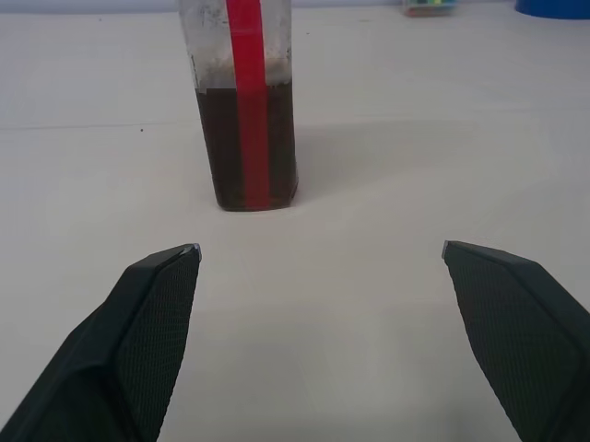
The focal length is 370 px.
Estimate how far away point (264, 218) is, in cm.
18.0
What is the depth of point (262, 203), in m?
0.186
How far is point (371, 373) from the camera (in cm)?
11.3
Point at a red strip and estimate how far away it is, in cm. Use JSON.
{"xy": [244, 13], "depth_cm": 14.3}
